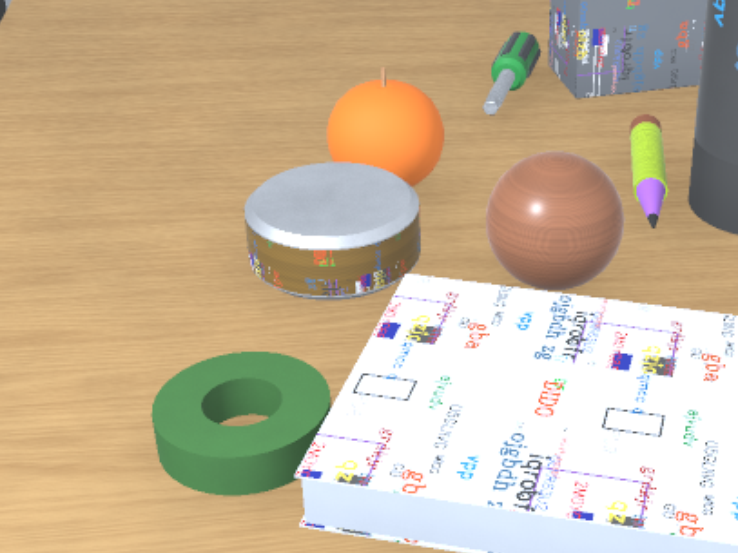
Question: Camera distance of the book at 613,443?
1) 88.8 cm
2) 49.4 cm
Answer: 2

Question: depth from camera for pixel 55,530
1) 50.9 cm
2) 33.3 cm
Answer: 1

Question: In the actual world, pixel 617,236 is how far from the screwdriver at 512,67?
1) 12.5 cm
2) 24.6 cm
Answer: 2

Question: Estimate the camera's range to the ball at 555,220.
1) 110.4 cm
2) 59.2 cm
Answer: 2

